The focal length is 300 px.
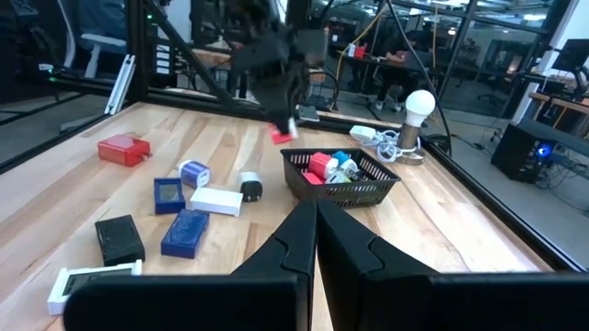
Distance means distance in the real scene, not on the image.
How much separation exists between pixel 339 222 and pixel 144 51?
73.1cm

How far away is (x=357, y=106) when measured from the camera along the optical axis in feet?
13.99

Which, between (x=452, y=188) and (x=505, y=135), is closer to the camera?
(x=452, y=188)

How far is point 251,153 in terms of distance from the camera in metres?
0.57

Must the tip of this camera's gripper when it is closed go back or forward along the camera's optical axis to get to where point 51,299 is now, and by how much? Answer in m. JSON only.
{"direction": "forward", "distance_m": 0.117}

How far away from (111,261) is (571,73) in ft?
15.05

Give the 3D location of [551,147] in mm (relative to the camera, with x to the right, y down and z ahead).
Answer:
(2541, -184, 2920)

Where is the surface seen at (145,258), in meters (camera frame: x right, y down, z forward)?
(-0.147, 0.092, 0.296)

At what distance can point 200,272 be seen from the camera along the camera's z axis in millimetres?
293

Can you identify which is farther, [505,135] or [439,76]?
[439,76]

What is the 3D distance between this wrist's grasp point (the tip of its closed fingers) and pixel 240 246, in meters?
0.25

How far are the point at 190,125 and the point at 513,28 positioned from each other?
4.79 m

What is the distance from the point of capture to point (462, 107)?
433.8 cm

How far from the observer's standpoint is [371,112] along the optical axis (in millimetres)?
4115

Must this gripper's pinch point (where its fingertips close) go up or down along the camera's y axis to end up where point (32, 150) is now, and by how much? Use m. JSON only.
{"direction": "up", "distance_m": 0.042}

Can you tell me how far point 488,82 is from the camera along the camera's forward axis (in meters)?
4.13

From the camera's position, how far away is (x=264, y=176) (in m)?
0.49

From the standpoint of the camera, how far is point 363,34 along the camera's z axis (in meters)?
3.80

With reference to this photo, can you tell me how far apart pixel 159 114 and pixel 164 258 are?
1.502 ft

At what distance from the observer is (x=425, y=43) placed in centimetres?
407.4

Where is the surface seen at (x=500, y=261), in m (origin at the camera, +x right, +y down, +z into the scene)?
(0.272, 0.126, 0.390)

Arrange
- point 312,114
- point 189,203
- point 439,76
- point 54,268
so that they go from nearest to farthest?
1. point 54,268
2. point 189,203
3. point 312,114
4. point 439,76

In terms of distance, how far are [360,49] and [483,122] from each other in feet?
6.78

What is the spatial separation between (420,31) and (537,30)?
144.3 centimetres

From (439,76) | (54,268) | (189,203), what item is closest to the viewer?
(54,268)

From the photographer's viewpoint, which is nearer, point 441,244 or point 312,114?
point 441,244

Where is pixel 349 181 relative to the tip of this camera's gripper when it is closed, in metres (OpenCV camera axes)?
(0.069, 0.003, 0.320)
